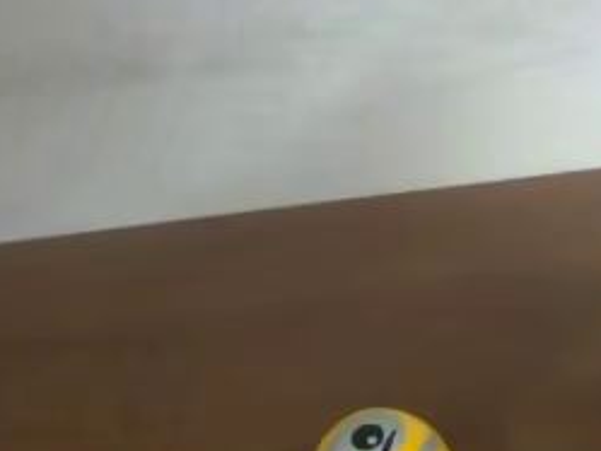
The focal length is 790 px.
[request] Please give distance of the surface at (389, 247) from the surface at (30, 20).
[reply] approx. 311 millimeters
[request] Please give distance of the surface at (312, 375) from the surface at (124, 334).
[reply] approx. 142 millimeters
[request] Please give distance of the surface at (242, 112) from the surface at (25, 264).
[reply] approx. 207 millimeters
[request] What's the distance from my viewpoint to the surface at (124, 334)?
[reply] approx. 502 millimeters
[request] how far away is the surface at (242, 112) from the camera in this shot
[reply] approx. 623 millimeters
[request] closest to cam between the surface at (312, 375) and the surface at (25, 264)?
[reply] the surface at (312, 375)
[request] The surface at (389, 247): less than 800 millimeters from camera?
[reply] yes
